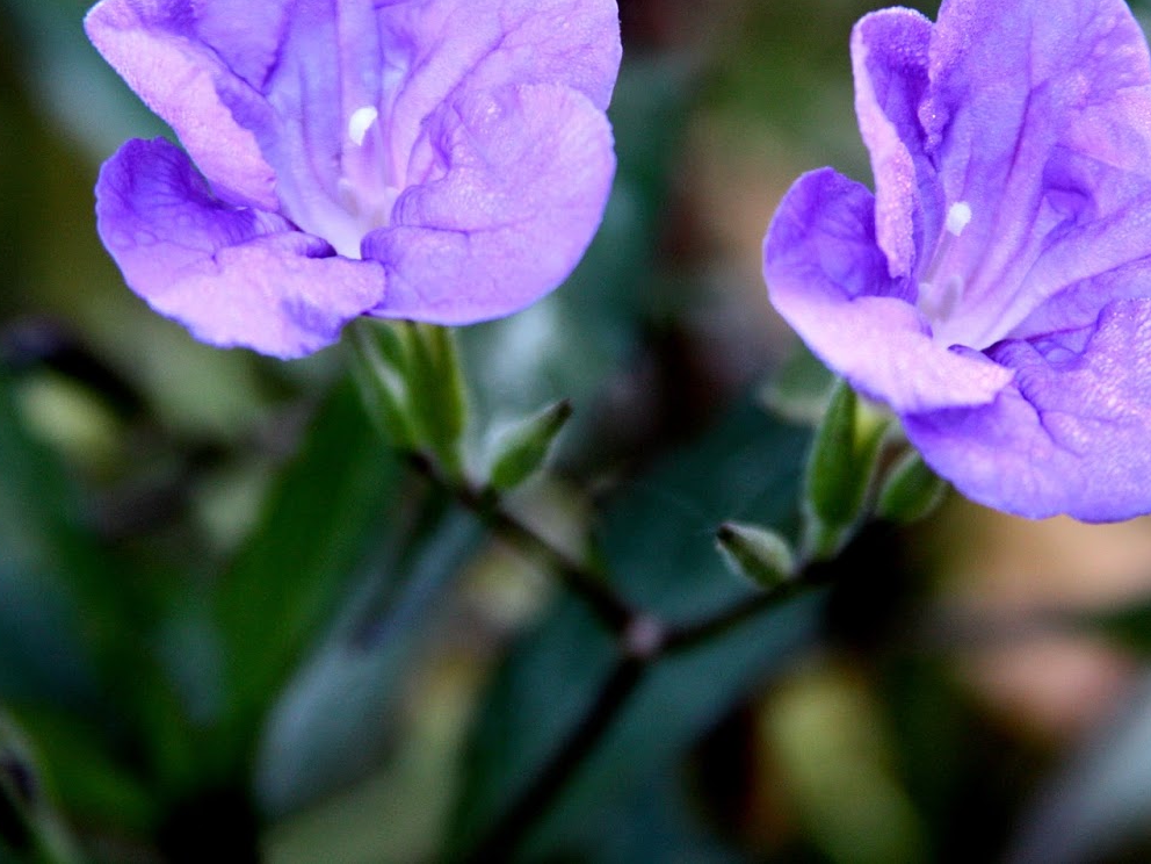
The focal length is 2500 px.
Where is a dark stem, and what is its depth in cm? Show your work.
Pixel: (533, 547)
Edges: (412, 452), (631, 621)
Span in the image = √((631 - 412)² + (621 - 452)²) = 277 px
Physical span ≈ 2.4 cm
Distance from the camera = focal length · physical span / span in the image = 2500 · 2.4 / 277 = 21.7 cm
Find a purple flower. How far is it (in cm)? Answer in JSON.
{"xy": [1049, 238], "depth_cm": 20.1}
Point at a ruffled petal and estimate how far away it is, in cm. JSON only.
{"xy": [1015, 99], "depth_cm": 19.3}
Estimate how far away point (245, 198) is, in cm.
18.9
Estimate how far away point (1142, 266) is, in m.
0.193
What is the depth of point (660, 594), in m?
0.230
